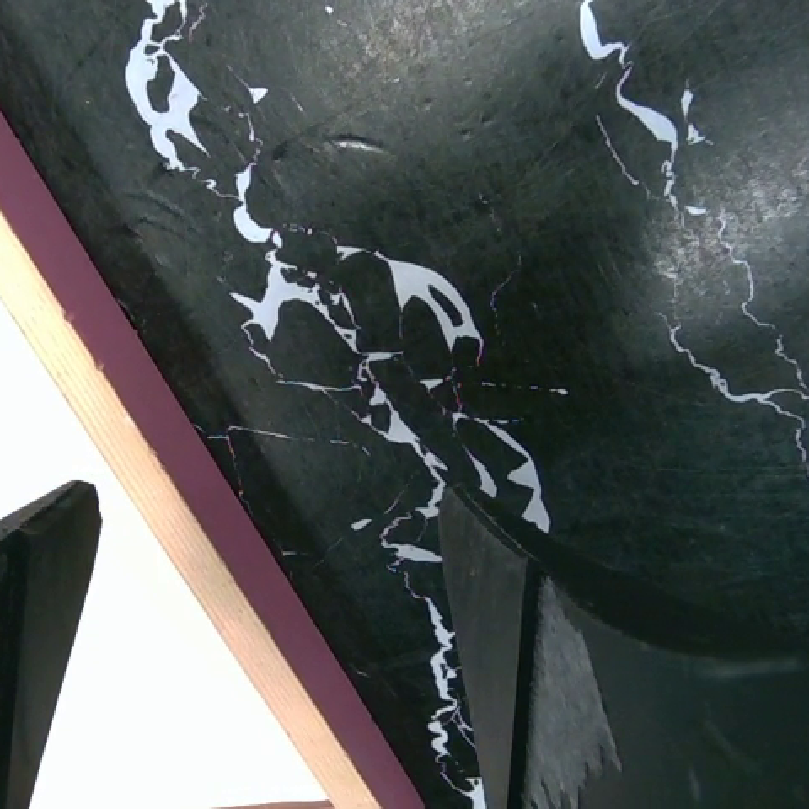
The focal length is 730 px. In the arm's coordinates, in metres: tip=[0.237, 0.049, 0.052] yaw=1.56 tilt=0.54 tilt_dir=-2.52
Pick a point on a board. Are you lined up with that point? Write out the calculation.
Board: at (557, 253)
Where the gripper would land: (325, 414)
Gap right in the picture ≈ 0.050 m
Gap up in the picture ≈ 0.046 m
Picture right, in the arm's axes = (cos(yaw), sin(yaw)) = (cos(1.56), sin(1.56)) = (0.011, 1.000)
Picture up, in the arm's axes = (-sin(yaw), cos(yaw)) = (-1.000, 0.011)
Move = gap right · picture right + gap up · picture up = 0.050 · (0.011, 1.000) + 0.046 · (-1.000, 0.011) = (-0.045, 0.051) m
Target = tip + move = (0.237, 0.049) + (-0.045, 0.051) = (0.192, 0.100) m
Distance to move = √((-0.045)² + 0.051²) = 0.068 m
Lined up (within 0.02 m)? 0.068 ≥ 0.02, so no
